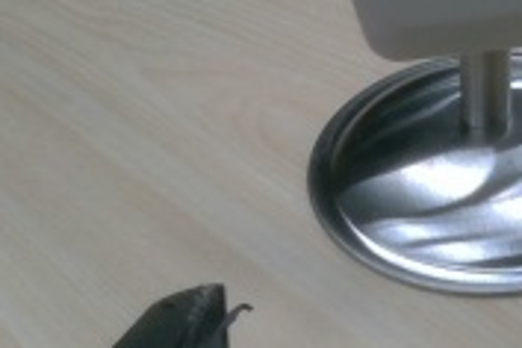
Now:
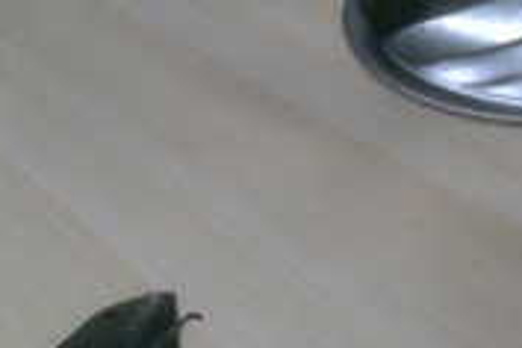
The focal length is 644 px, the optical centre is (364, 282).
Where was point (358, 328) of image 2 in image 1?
out of view
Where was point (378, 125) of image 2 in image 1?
[331, 291]
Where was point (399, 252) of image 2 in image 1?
out of view
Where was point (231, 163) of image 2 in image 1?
hidden
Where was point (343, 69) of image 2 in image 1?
[304, 228]
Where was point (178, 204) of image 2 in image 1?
out of view
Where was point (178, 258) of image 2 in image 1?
out of view
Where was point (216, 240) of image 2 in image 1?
out of view
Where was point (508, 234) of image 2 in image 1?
out of view
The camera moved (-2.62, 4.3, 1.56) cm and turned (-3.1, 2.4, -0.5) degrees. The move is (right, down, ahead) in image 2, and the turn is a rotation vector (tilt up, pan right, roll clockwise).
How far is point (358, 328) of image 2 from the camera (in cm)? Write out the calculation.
Same point in image 1: out of view, so can't triangulate
Depth ≈ 16.7 cm
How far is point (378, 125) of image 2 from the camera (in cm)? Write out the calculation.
Same point in image 1: (331, 291)
Lens distortion: small
Without the rotation = (331, 291) rotated by (3.1, -2.4, 0.5) degrees = (304, 256)
Shift in y = 256 - 125 = 131 px
Pixels from centre = 256 - 282 = -26 px
Depth = (focal length * move down - pixels from centre * move ahead) / shift = (644 * 4.3 - (-26) * 1.56) / 131 = (2769.2 - (-40.56)) / 131 = 2809.76 / 131 = 21.4 cm
